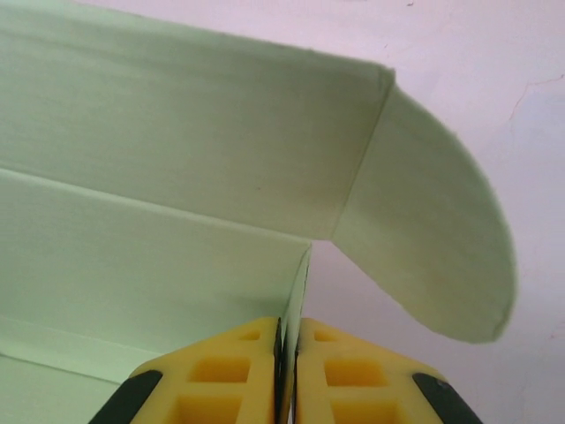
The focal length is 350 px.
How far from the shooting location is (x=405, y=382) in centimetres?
6.0

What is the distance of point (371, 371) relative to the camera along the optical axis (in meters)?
0.07

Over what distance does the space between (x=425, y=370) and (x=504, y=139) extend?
0.26 meters

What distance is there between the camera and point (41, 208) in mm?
120

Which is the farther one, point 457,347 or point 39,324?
point 457,347

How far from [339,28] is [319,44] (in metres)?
0.03

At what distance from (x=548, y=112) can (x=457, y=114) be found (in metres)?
0.08

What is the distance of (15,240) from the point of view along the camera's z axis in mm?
132

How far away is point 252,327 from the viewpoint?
0.08m

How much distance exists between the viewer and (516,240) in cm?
22.6

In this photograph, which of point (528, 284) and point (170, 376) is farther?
point (528, 284)

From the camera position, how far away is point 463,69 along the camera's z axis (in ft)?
0.97

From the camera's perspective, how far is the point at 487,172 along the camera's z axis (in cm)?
24.9

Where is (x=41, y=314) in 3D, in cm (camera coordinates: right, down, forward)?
(-10.9, 4.7, 15.7)

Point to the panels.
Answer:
(159, 177)

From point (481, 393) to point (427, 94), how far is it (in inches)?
8.55

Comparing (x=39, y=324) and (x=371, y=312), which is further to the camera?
(x=371, y=312)

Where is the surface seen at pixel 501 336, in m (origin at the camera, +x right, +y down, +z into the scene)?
(0.124, 0.070, 0.193)
